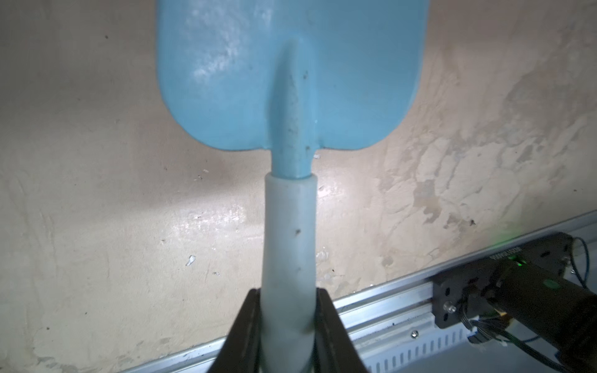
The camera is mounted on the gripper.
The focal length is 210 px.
Going by depth from the camera, is the spot at (366, 108) the nearer one relative to the spot at (85, 299)? (yes/no) Answer: yes
Please report the distance between the lens and the spot at (425, 84). Answer: It's 17 cm away.
Does the spot at (174, 163) lie farther from the camera than the spot at (344, 189)? (yes/no) Answer: no
What's the z-distance of the spot at (457, 356) from the camera? Answer: Maybe 28 cm.
What's the z-distance of the spot at (42, 350) from the camera? Answer: About 16 cm from the camera.
